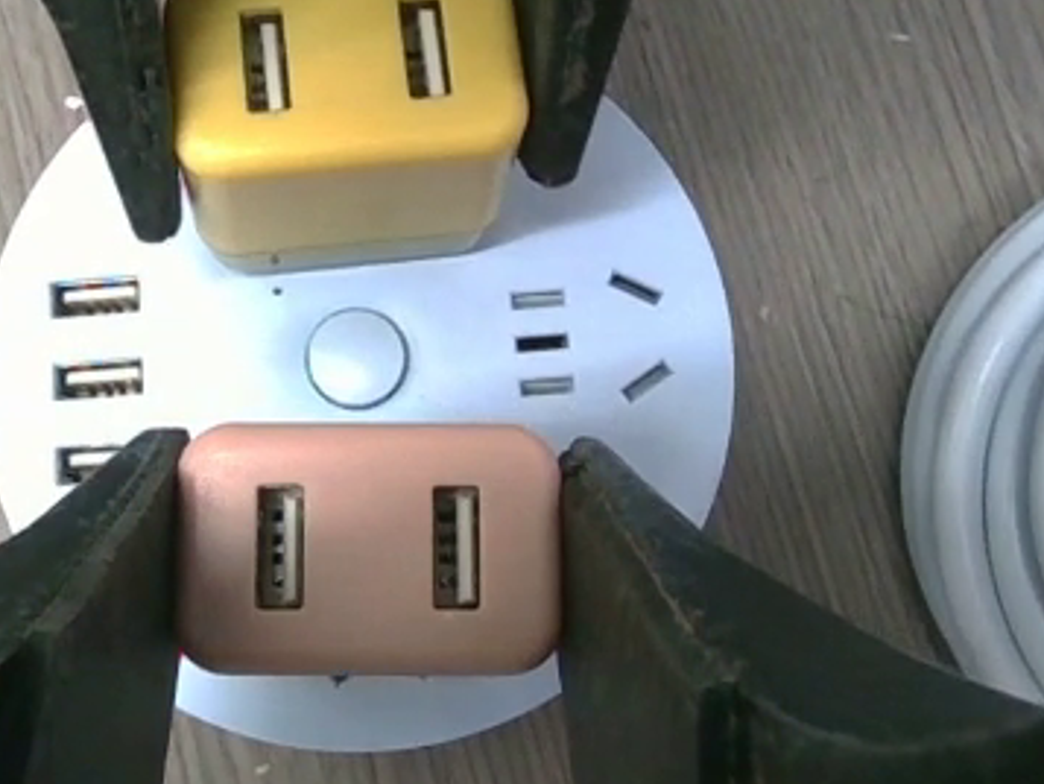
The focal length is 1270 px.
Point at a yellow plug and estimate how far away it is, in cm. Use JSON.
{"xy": [349, 83], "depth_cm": 14.1}
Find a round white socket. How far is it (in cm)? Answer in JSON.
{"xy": [557, 332], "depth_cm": 18.2}
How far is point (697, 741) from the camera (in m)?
0.078
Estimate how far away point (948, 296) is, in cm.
21.0
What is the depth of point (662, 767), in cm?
8.8
